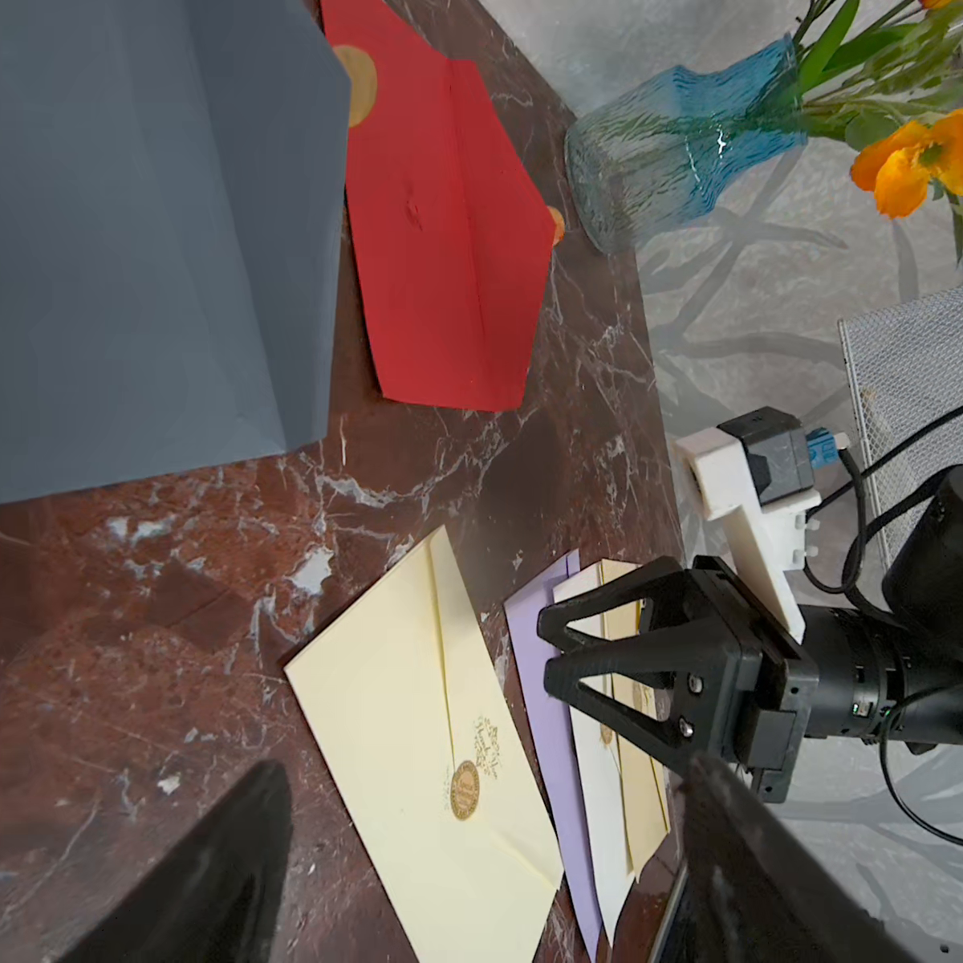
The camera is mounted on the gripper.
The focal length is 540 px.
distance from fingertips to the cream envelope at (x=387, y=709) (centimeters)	15.1
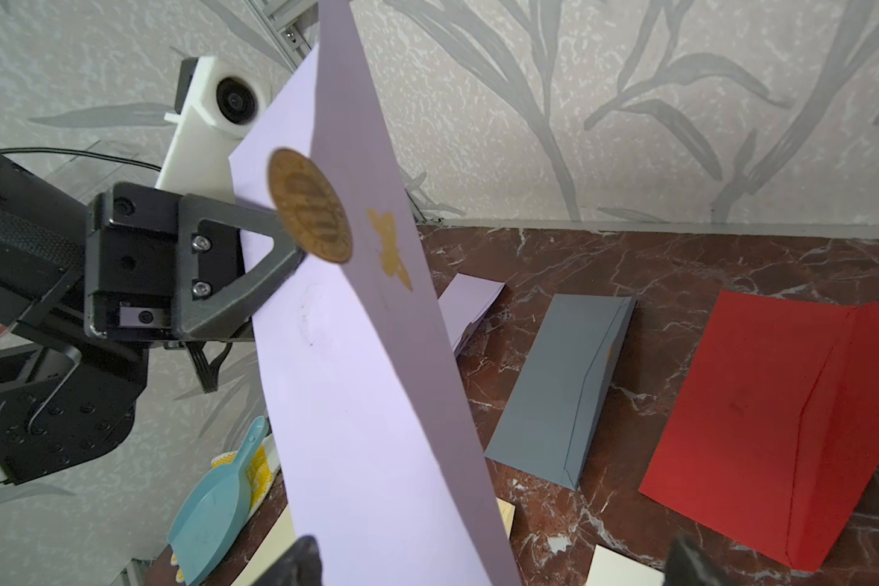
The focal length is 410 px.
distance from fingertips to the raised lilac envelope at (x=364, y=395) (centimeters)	7.4
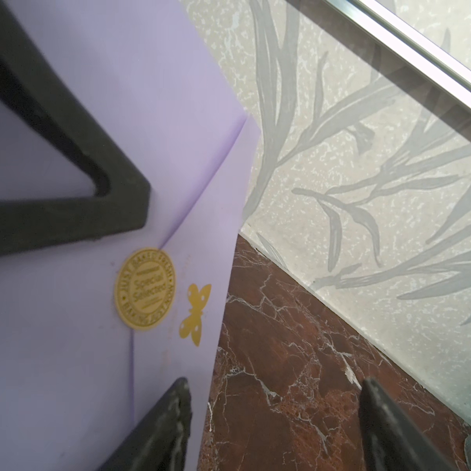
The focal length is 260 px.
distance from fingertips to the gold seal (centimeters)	5.7
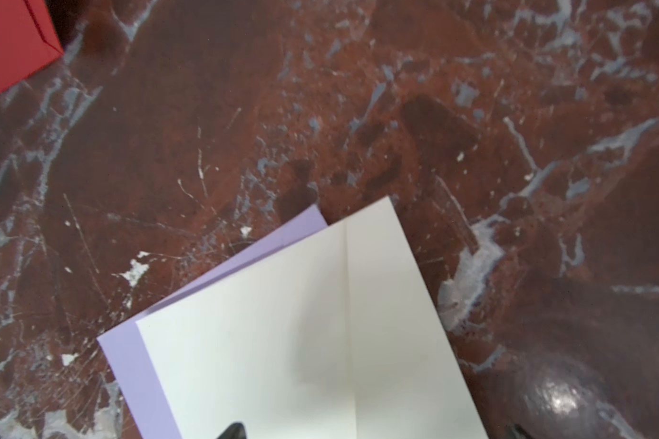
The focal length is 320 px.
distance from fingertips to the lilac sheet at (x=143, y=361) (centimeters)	10.3
